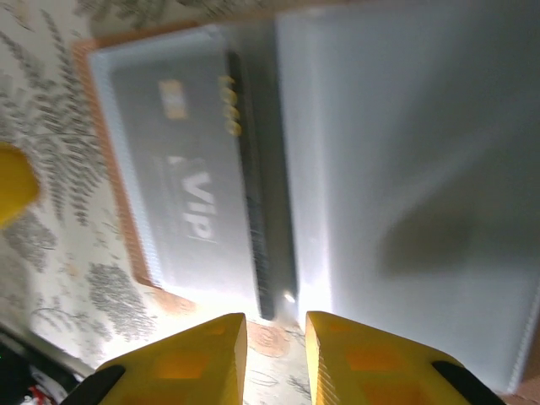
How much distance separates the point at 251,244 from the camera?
0.353 feet

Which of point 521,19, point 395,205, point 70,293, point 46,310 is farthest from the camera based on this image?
point 46,310

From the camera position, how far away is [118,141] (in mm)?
118

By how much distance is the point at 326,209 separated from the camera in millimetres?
92

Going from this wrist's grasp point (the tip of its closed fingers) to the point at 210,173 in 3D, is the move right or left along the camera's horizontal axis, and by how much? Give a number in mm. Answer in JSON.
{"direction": "left", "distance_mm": 20}

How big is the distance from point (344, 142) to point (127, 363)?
0.226 ft

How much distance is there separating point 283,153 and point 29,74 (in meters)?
0.132

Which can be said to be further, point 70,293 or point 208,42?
point 70,293

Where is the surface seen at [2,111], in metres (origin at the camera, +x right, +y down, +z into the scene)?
(-0.142, -0.047, 0.171)

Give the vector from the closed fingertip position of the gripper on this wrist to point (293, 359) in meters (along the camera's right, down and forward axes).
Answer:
(0.007, 0.029, 0.042)

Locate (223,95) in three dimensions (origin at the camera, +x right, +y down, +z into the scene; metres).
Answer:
(-0.013, -0.029, 0.090)

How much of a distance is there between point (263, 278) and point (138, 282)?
90 mm

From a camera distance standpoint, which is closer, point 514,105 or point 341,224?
point 514,105

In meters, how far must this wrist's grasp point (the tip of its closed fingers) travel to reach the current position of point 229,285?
0.032

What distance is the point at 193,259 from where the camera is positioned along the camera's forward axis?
0.402 feet

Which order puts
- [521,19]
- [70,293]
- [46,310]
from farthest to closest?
[46,310] > [70,293] > [521,19]

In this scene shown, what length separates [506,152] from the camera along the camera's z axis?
2.83 inches

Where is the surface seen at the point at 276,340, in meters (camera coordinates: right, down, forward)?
(0.002, 0.057, 0.136)

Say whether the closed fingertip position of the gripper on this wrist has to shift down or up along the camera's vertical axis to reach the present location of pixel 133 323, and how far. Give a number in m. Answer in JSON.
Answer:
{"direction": "down", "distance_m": 0.036}

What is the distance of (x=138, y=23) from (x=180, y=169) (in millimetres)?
50

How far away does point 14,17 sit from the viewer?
0.136 metres

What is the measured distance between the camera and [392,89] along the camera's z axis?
2.99 inches

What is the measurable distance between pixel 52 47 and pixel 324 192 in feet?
0.415

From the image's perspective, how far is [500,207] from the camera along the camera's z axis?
77 millimetres

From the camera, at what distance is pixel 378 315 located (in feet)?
0.306

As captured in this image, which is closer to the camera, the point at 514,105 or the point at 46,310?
the point at 514,105
